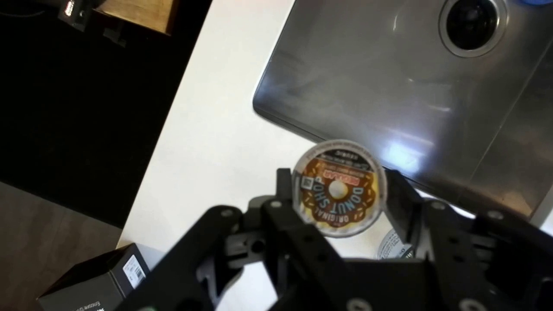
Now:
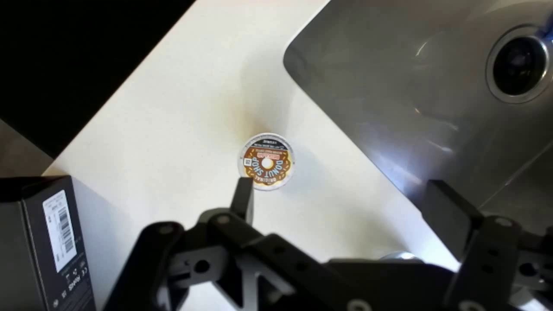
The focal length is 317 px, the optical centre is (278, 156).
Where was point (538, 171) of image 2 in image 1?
[530, 104]
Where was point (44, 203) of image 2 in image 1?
[123, 268]
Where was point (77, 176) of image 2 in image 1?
[139, 242]
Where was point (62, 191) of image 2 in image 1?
[132, 255]
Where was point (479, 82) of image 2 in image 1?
[442, 47]
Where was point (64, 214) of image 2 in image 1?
[139, 272]
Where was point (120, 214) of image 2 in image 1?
hidden
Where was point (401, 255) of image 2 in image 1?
hidden
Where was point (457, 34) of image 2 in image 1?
[405, 15]
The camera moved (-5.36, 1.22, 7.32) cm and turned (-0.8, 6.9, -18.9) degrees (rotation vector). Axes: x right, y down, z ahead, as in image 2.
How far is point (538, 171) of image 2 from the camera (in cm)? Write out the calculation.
Same point in image 1: (530, 104)
Lens distortion: small
With the camera's turn undone = (530, 104) rotated by (0.8, -6.9, 18.9) degrees = (477, 176)
Parallax in x = 477 − 538 = -61 px
Pixels from centre = 477 − 278 = 199 px
Depth = (focal length × move right − pixels from centre × move ahead) ÷ parallax = (317 × (-5.36) − 199 × 7.32) ÷ (-61) = (-1699.12 − 1456.68) ÷ (-61) = -3155.8 ÷ (-61) = 51.7 cm
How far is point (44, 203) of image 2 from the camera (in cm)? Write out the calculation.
Same point in image 1: (123, 268)
Lens distortion: small
With the camera's turn undone = (123, 268) rotated by (0.8, -6.9, 18.9) degrees = (44, 205)
Parallax in y = 205 − 203 = 2 px, too small to triangulate
Depth ≈ 25.6 cm
